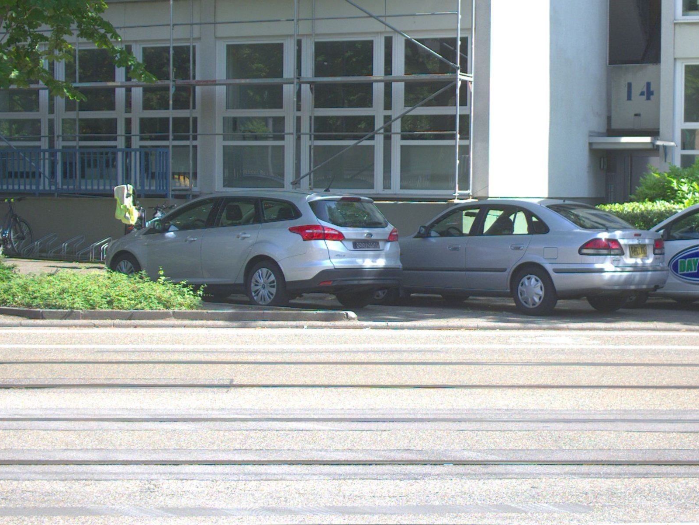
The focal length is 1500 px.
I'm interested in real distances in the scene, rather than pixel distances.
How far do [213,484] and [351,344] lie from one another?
7.24 metres

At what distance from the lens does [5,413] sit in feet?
33.1

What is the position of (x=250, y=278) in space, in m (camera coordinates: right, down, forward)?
(-1.22, 0.20, 18.44)

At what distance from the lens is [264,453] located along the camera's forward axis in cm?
876

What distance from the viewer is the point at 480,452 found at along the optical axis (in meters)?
8.81

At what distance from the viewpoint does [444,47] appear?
96.7 ft

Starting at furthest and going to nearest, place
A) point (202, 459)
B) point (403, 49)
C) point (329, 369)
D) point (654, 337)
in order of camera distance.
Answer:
point (403, 49) > point (654, 337) > point (329, 369) > point (202, 459)

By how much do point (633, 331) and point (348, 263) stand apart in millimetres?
3447

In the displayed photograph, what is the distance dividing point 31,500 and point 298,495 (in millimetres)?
1338

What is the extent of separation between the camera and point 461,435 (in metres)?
9.32

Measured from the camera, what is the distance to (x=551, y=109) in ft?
93.7

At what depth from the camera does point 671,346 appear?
1505cm

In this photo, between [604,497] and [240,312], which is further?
[240,312]

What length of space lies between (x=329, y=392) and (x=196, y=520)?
411 centimetres

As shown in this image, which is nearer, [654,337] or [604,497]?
[604,497]

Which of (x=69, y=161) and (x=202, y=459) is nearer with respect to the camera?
(x=202, y=459)

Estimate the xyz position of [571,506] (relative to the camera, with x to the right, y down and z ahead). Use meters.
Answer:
(1.09, 1.19, 7.35)

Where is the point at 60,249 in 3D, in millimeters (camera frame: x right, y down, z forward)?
(-5403, -242, 28087)

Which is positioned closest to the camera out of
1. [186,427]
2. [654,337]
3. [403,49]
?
[186,427]

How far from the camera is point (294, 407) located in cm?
1034

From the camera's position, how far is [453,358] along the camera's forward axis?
44.6ft

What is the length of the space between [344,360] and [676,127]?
2006 centimetres

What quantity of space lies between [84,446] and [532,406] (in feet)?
10.7
